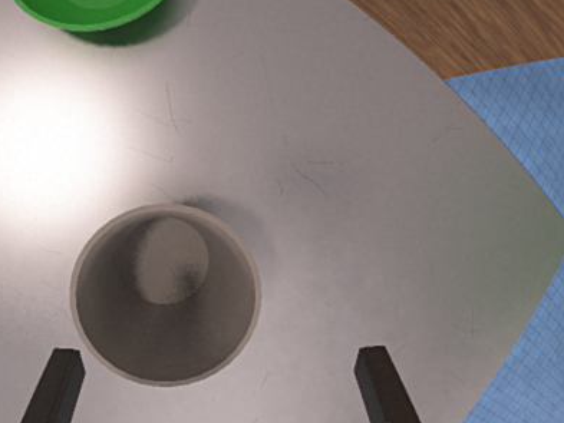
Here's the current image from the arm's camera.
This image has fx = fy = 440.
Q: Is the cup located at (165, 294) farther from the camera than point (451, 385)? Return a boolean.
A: false
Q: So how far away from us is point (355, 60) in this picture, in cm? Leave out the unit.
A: 29.2
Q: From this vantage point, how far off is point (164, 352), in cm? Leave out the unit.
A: 21.9
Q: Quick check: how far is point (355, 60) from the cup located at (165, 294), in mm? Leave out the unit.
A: 206
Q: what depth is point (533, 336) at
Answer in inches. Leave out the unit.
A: 50.7
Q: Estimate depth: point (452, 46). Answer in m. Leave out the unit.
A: 0.713
